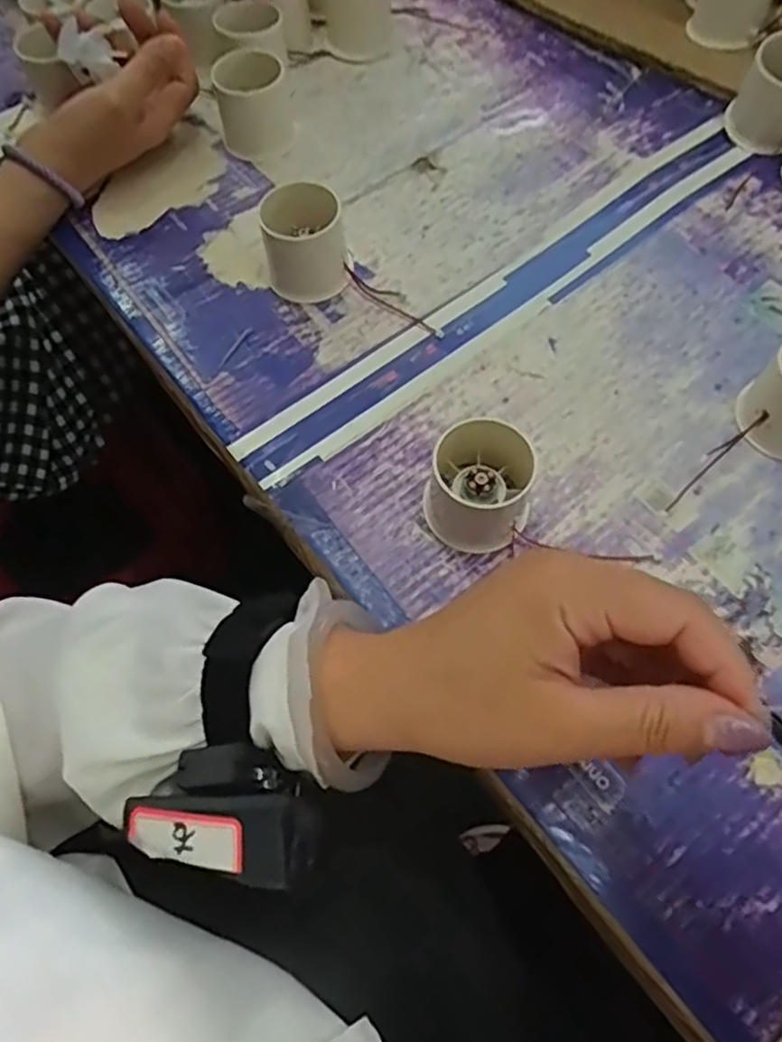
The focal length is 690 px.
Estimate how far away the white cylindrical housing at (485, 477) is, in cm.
36.2
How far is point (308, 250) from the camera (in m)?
0.412
